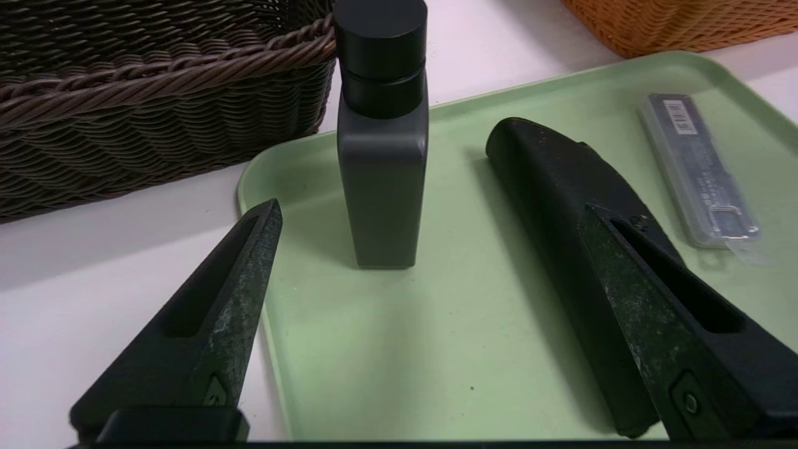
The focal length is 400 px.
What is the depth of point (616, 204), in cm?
21.7
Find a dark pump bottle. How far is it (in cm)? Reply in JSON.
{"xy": [381, 25], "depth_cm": 12.6}
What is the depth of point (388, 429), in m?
0.19
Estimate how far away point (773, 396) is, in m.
0.06
